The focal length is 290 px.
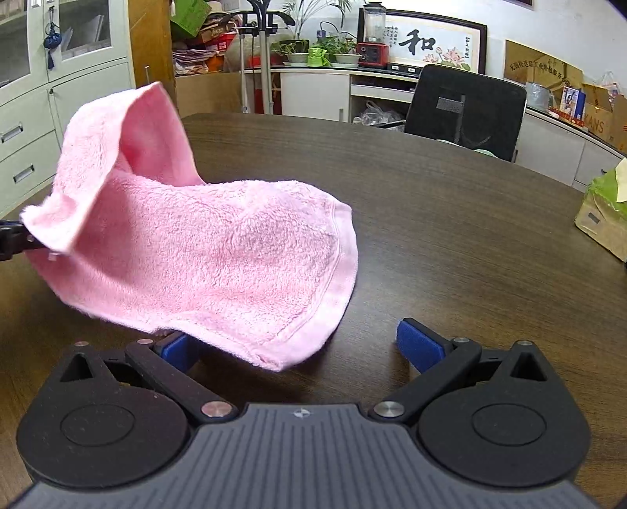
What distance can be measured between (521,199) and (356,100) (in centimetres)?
125.8

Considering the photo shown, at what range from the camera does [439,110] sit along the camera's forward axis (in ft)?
2.82

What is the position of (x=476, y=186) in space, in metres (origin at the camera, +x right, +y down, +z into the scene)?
(0.211, -0.088, 0.310)

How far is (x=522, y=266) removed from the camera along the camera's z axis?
0.20 meters

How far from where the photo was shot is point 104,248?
14.9cm

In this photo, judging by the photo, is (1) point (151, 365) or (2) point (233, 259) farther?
(2) point (233, 259)

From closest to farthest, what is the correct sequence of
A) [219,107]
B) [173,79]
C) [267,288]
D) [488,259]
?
1. [267,288]
2. [488,259]
3. [173,79]
4. [219,107]

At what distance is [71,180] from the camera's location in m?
0.14

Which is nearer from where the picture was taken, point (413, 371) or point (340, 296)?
point (413, 371)

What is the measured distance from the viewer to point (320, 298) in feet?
0.52

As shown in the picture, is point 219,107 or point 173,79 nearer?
point 173,79

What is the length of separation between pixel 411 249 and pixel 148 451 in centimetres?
21.4

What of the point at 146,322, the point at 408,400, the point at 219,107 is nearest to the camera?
the point at 408,400

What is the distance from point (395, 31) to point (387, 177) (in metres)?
1.72

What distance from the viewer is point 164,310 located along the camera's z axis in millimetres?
143

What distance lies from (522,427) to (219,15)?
7.791 feet

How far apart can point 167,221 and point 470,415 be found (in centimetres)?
17.3

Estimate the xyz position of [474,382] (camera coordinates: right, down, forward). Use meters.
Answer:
(0.058, 0.043, 0.082)

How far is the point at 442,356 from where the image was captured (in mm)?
89

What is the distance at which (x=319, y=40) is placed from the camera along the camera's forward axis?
4.683ft

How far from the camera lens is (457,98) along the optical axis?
789mm

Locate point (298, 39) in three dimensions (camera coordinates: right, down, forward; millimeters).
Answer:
(-50, -1421, 1515)

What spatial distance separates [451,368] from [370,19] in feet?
6.09
